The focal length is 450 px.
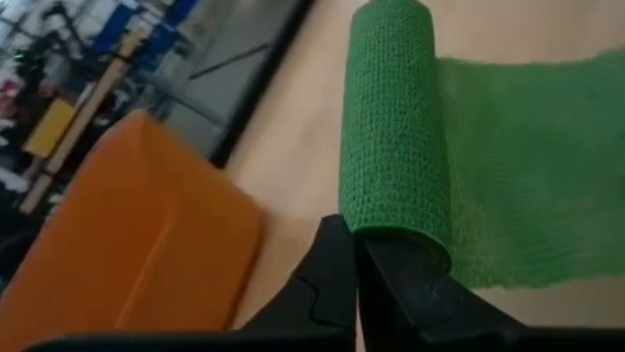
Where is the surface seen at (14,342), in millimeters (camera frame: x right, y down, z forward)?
(-241, 135, 365)

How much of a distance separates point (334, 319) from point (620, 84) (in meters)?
0.17

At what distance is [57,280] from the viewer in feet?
1.27

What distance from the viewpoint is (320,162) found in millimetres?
338

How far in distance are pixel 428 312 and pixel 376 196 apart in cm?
4.0

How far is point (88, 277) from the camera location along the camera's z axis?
1.308 feet

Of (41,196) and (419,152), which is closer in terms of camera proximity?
(419,152)

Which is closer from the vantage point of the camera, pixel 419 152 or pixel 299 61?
pixel 419 152

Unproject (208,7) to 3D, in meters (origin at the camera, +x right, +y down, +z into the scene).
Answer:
(-1.227, -1.980, 5.212)

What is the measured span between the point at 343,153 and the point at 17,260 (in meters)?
0.86

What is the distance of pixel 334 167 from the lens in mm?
321

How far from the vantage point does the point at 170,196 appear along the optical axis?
0.28m

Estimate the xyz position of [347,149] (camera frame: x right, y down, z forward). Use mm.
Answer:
(9, -7, 115)

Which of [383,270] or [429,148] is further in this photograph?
[429,148]

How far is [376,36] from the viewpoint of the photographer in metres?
0.13

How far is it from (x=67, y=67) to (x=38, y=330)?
2587mm

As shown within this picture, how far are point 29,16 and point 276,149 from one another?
511.1 cm

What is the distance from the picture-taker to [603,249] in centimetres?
14.7

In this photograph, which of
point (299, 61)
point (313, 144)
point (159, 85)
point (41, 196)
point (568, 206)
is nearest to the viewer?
point (568, 206)

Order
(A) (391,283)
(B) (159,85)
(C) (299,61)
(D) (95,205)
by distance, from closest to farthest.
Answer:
(A) (391,283) → (D) (95,205) → (C) (299,61) → (B) (159,85)

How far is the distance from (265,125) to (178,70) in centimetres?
488.0

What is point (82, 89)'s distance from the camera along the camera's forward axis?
100.07 inches

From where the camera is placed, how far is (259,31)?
360.2 cm
